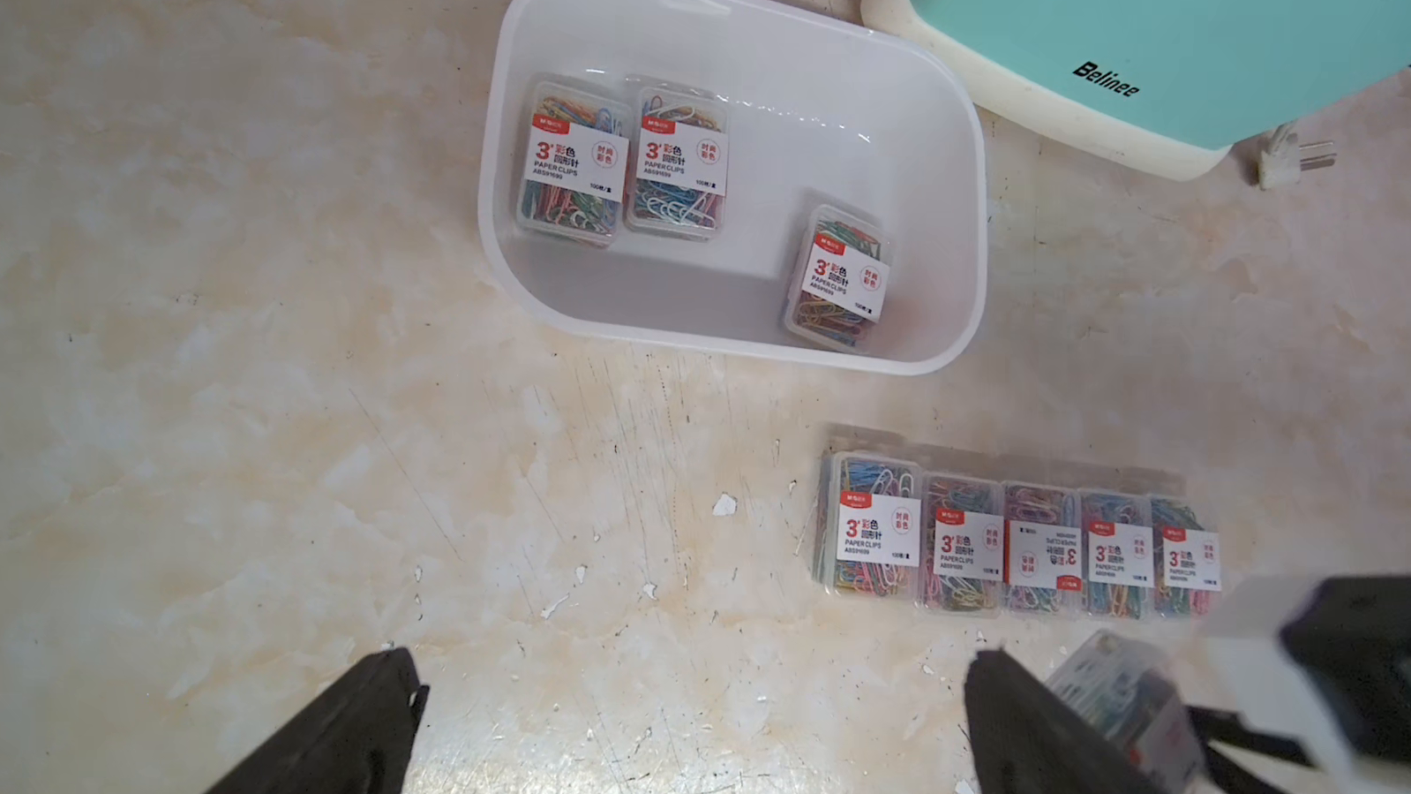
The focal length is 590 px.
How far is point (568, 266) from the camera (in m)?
0.304
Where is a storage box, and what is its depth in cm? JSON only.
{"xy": [974, 213], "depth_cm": 30.1}
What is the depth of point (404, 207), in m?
0.292
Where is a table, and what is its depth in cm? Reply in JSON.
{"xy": [191, 304], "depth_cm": 26.5}
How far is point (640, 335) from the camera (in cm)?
24.6
